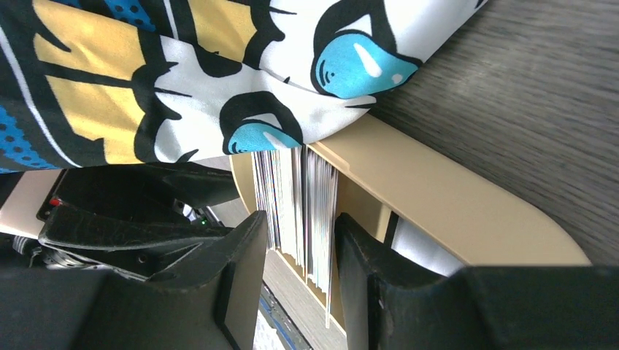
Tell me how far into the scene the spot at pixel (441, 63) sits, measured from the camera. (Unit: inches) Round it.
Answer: 4 inches
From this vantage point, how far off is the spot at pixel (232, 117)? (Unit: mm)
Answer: 107 millimeters
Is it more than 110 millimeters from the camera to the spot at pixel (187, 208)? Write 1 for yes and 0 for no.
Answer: 1
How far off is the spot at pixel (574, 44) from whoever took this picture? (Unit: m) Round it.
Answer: 0.08 meters
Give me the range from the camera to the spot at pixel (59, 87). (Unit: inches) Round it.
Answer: 3 inches
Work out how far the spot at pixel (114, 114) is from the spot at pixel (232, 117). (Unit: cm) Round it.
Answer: 4 centimeters
